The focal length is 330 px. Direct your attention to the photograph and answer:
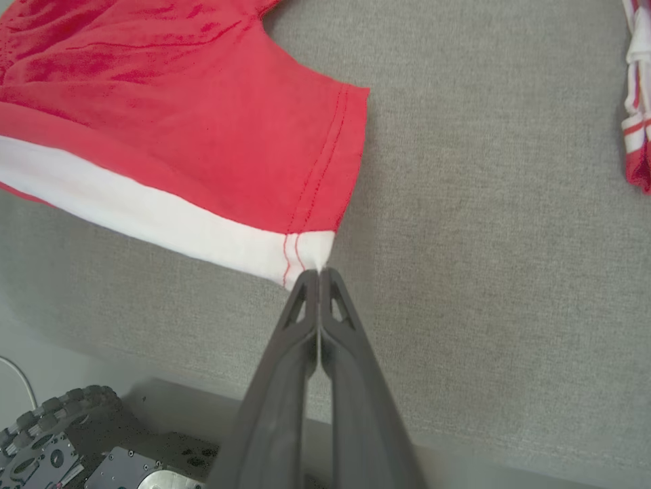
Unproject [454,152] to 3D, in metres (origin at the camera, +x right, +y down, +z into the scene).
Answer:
(0.074, -0.053, 0.191)

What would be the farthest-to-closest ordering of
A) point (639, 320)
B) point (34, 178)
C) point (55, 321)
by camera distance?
point (55, 321), point (34, 178), point (639, 320)

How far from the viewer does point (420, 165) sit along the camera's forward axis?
19.3 cm

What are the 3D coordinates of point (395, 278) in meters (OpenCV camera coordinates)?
(0.039, 0.019, 0.189)

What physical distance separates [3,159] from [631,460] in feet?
1.265

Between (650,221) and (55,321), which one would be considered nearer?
(650,221)

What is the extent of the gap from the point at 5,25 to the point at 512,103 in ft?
1.241

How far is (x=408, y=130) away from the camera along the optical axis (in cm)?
19.7

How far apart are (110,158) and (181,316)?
0.346 ft

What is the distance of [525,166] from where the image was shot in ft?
0.599

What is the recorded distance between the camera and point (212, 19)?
0.223m

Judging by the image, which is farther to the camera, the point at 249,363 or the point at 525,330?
the point at 249,363

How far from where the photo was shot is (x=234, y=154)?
20.5 centimetres

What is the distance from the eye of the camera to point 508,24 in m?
0.199

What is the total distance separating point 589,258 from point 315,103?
6.85 inches

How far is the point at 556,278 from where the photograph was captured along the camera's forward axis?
173mm

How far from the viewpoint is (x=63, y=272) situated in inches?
9.47
